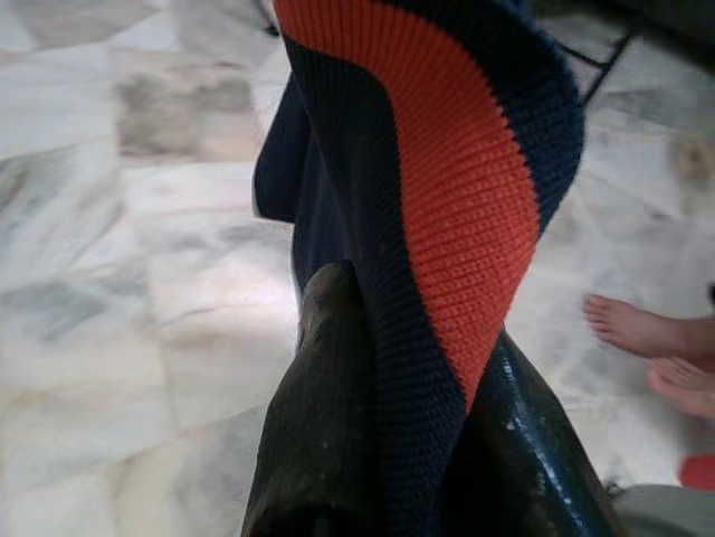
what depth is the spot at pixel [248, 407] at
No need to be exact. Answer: About 743 mm.
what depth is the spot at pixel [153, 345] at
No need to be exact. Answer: About 774 mm.
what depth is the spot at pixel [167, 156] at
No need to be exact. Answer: About 928 mm.
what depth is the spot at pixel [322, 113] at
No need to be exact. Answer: About 72 mm.
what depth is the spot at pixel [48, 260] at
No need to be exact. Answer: About 832 mm.
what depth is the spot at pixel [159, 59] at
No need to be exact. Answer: About 1038 mm.
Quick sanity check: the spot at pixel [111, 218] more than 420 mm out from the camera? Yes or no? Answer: Yes.
